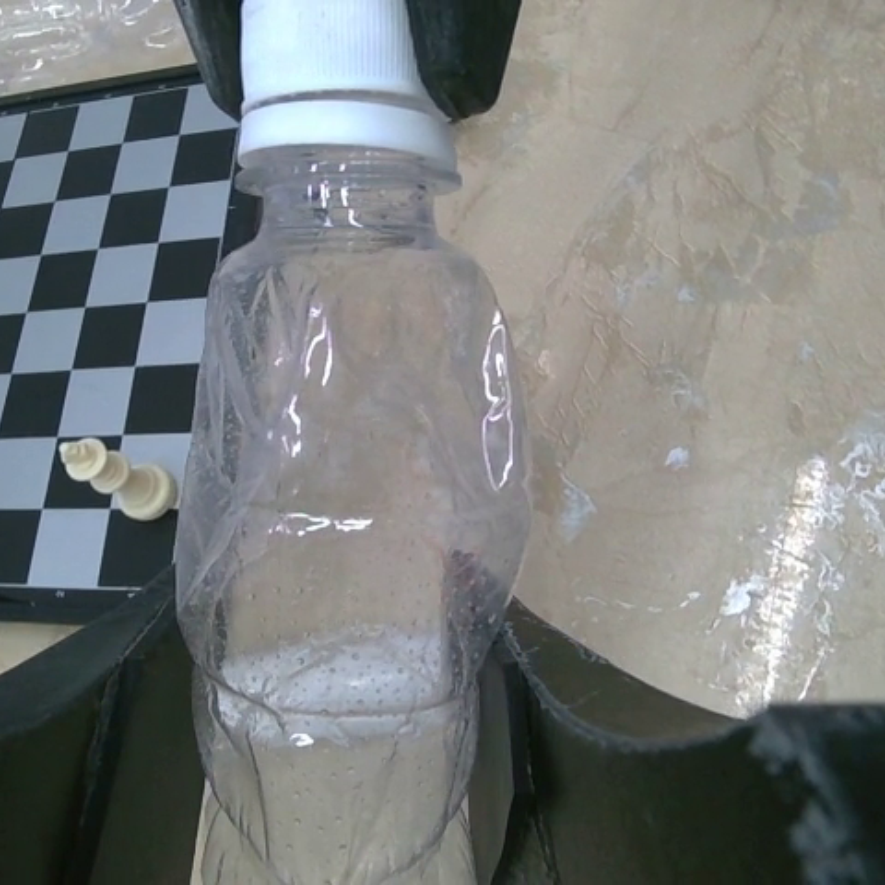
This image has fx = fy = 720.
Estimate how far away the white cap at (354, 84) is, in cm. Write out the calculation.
Real span ~ 2.3 cm
Edges: (245, 83), (423, 85)
Apparent span = sqrt((423 - 245)**2 + (85 - 83)**2) = 178 px
Depth = focal length * real span / apparent span = 720 * 2.3 / 178 = 9.3 cm
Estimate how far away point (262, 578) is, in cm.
8.8
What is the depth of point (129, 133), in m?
0.40
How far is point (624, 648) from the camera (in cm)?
27.3
